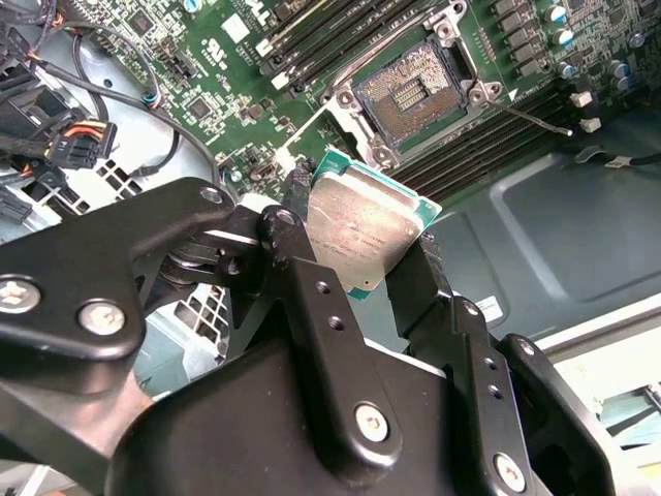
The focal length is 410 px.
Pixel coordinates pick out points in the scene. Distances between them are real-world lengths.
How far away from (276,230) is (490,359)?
6.3cm

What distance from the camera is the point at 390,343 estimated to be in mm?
248

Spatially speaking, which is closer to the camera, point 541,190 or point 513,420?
point 513,420

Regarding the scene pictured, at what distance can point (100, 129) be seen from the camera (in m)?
0.251

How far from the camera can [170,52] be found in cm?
25.6

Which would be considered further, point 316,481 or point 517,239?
point 517,239

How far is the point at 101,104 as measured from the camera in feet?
0.853

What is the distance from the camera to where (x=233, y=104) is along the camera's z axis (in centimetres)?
27.4

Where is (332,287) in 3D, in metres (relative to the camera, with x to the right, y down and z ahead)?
(0.001, 0.009, 0.091)

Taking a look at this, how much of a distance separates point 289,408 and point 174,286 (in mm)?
58

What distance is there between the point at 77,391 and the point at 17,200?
213 millimetres

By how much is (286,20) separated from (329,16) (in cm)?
2.6

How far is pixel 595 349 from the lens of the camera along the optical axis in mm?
182

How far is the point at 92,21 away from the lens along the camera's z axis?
246 mm

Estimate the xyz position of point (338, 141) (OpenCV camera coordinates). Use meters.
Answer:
(0.006, -0.074, 0.287)

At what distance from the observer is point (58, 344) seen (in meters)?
0.058

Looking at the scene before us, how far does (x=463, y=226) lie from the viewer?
0.952ft

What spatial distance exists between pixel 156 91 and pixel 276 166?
0.091 meters

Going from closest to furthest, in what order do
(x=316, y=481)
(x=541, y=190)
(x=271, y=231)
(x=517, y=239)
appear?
(x=316, y=481)
(x=271, y=231)
(x=517, y=239)
(x=541, y=190)

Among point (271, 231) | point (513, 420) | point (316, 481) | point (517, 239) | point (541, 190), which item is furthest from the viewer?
point (541, 190)

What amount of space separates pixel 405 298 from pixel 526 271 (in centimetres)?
12.6

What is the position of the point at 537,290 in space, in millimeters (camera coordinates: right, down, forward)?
(111, 24, 217)

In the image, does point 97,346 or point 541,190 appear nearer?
point 97,346
